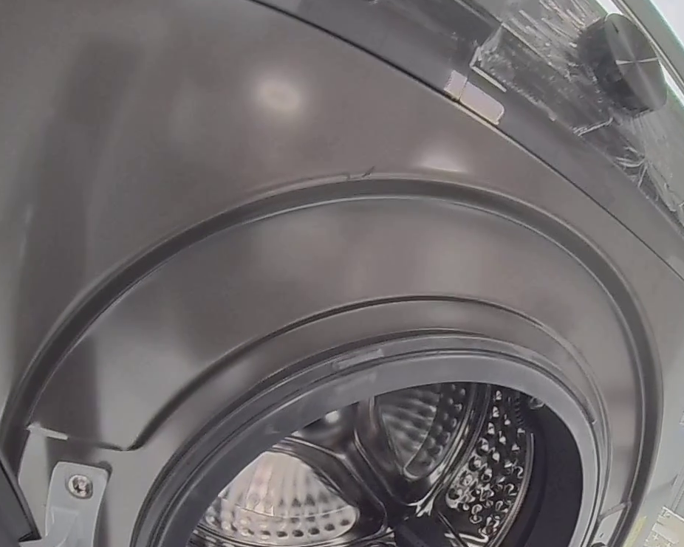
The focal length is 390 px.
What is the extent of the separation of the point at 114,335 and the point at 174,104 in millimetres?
85

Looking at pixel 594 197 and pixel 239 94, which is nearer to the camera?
pixel 239 94

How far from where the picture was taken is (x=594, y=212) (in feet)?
0.606

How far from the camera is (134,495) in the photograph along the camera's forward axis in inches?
5.80

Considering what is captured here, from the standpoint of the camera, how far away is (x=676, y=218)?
200mm

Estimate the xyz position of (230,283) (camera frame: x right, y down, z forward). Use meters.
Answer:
(-0.043, 0.003, 0.153)

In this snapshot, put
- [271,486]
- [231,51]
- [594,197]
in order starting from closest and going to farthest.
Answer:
[231,51]
[594,197]
[271,486]

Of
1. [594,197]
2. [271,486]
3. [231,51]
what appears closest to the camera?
[231,51]

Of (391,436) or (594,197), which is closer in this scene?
(594,197)

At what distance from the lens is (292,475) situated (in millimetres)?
465

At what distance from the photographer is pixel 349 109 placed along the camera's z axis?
0.496 ft

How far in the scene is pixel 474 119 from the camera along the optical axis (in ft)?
0.533

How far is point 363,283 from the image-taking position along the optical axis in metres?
0.166

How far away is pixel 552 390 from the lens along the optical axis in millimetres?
192

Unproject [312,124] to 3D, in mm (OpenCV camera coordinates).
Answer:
(-12, -56, 149)

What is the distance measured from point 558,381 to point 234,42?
0.230 m

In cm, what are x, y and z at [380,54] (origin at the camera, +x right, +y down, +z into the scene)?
(1.1, -8.8, 15.0)

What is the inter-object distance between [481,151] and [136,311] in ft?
0.508

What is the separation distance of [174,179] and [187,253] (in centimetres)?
2.7

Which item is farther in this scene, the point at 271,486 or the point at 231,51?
the point at 271,486

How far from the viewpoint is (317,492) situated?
18.46 inches

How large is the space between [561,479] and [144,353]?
0.289 m

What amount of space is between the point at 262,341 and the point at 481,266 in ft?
0.348
